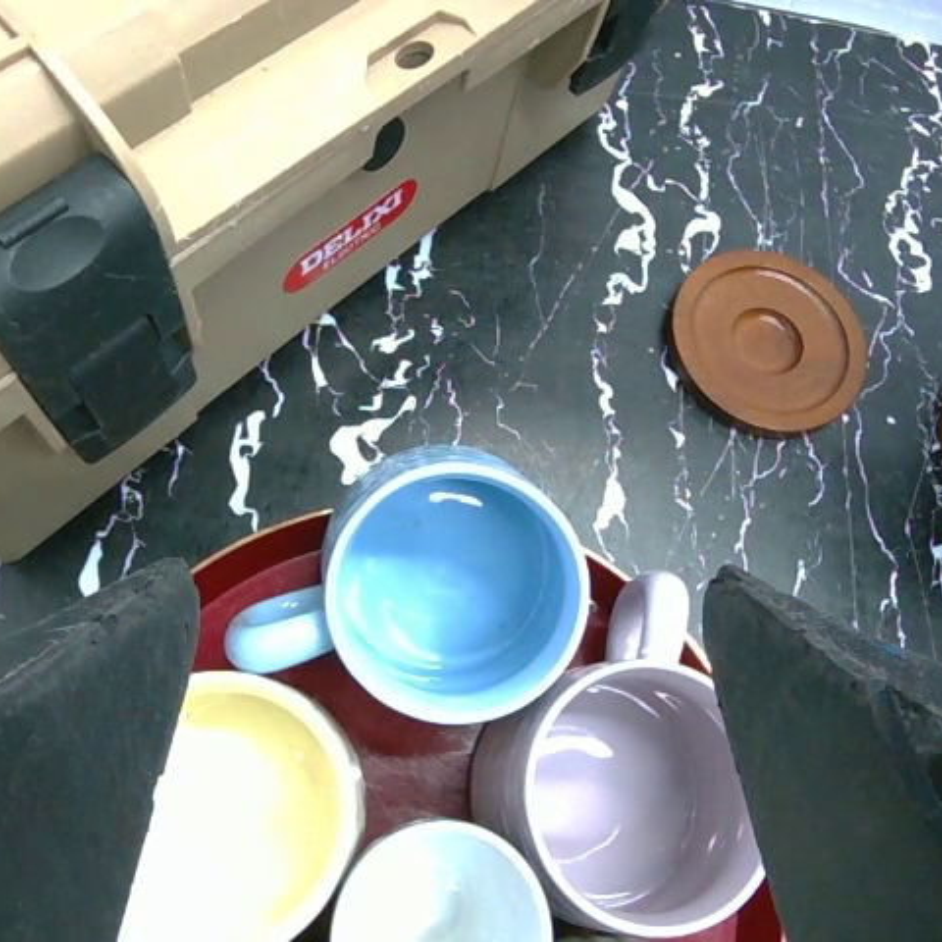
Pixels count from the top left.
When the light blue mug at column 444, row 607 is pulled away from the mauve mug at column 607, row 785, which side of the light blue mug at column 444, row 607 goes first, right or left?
left

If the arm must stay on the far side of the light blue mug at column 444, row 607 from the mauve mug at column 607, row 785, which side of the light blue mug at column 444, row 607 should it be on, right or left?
left

